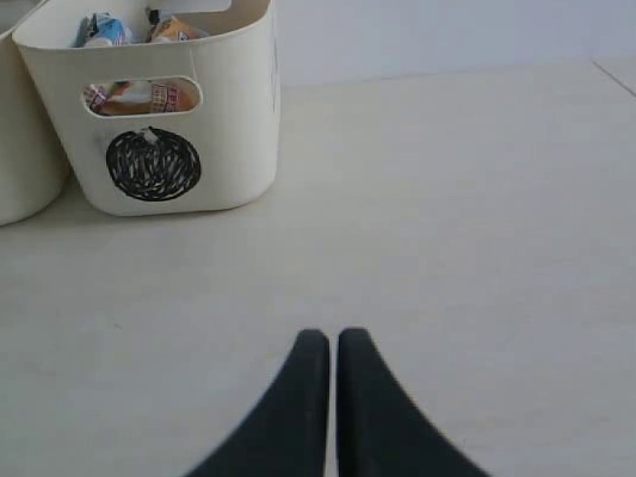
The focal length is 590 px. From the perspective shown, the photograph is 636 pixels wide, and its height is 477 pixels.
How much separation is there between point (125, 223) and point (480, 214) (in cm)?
27.7

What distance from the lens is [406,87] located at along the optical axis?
644 millimetres

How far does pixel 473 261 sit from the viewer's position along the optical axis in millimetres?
403

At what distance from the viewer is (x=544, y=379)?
1.054 feet

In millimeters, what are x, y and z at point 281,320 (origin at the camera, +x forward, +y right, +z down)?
(374, -23, 51)

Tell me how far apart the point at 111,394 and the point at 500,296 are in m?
0.239

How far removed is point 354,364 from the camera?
0.100 metres

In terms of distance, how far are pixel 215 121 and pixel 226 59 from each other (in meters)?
0.046

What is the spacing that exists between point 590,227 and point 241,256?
0.254 metres

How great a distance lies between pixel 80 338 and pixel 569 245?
12.99 inches

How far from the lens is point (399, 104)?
2.000 ft

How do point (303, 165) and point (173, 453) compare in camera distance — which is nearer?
point (173, 453)

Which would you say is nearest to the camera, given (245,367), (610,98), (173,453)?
(173,453)

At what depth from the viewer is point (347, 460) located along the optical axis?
8.7 centimetres

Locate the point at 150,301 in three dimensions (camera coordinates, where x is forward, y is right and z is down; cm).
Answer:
(39.8, -11.0, 4.1)

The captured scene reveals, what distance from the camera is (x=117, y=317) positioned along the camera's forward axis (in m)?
0.388

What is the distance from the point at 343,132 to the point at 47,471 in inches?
14.81

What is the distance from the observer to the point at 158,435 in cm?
31.5

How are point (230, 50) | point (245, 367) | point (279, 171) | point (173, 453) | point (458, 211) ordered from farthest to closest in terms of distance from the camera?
1. point (279, 171)
2. point (458, 211)
3. point (230, 50)
4. point (245, 367)
5. point (173, 453)

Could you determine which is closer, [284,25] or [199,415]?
[199,415]

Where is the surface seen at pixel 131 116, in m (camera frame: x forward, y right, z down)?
(0.411, -0.129, -0.085)

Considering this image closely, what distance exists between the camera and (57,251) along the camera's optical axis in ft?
1.478
